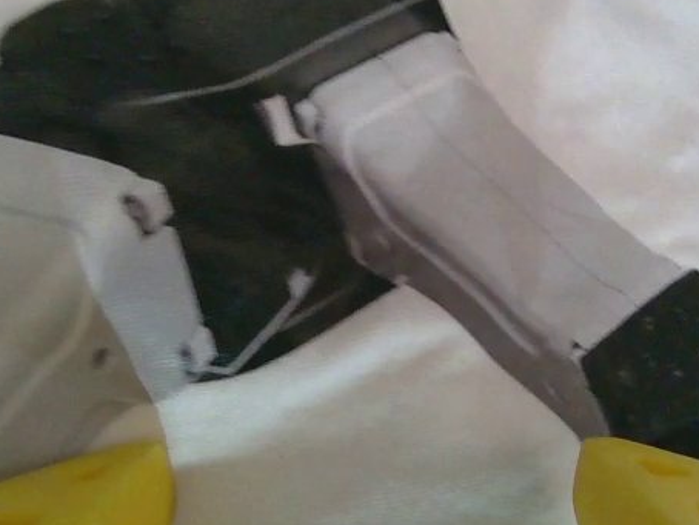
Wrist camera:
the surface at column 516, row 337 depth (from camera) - 0.107 metres
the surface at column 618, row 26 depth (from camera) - 0.118 metres
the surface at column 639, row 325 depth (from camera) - 0.110 metres
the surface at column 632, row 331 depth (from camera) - 0.110 metres
